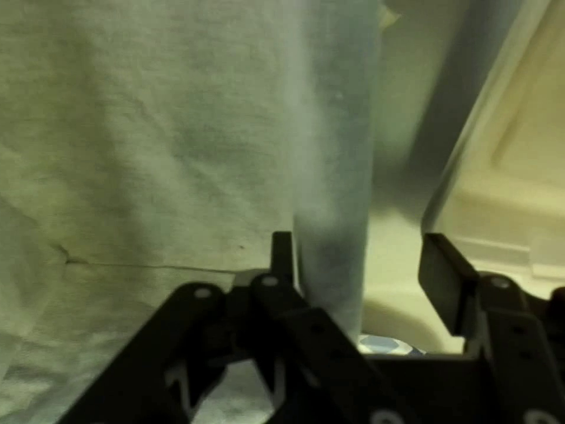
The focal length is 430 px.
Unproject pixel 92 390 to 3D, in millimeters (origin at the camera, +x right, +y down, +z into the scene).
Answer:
(-37, 34, 83)

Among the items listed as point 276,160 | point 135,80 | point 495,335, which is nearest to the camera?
point 495,335

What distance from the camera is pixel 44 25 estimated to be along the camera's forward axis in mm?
147

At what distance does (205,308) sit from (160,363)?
0.021 m

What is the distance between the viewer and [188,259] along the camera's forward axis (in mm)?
204

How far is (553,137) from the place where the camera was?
19.2 cm

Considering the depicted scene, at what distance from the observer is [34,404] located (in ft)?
0.535

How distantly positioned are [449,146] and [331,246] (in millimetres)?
100

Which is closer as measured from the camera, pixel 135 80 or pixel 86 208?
pixel 135 80

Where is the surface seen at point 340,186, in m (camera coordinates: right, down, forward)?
(0.015, -0.007, 0.114)

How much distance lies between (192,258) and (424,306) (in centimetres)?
13.4

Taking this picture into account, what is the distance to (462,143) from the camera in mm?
165

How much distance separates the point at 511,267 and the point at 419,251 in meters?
0.043

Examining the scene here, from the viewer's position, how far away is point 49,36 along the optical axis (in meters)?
0.149

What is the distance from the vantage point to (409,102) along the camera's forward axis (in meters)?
0.182

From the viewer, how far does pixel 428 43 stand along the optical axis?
0.557 ft

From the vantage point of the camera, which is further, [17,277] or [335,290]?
[17,277]

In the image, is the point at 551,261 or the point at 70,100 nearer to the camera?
the point at 70,100

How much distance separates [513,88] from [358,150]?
0.109m

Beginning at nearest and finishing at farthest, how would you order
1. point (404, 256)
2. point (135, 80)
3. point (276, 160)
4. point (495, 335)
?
point (495, 335)
point (135, 80)
point (276, 160)
point (404, 256)

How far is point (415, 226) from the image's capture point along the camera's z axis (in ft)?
0.710

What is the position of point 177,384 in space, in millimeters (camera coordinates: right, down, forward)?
(-23, 37, 93)

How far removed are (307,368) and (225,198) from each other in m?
0.114
